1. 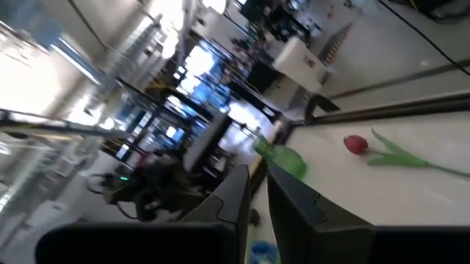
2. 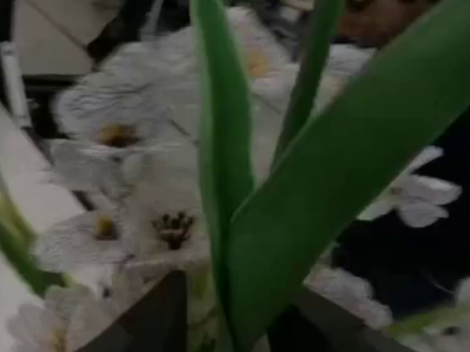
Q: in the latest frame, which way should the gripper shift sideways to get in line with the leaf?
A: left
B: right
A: B
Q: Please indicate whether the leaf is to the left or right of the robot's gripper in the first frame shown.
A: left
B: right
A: B
